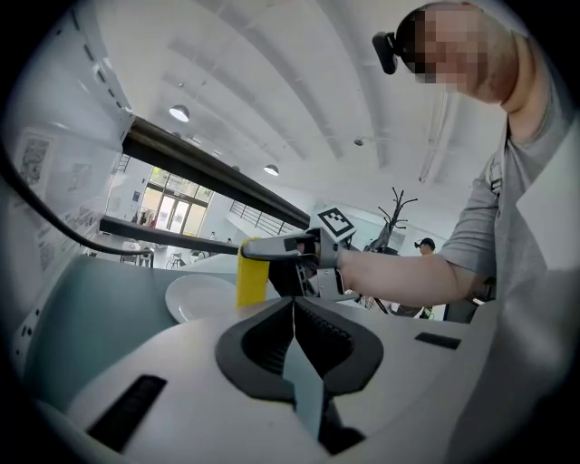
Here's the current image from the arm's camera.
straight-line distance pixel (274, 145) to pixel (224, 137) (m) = 2.32
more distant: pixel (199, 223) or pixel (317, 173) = pixel (199, 223)
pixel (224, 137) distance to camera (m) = 4.81
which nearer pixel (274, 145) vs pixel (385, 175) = pixel (385, 175)
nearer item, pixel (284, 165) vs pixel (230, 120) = pixel (230, 120)
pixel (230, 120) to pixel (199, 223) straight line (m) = 5.19
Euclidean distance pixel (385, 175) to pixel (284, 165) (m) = 4.06
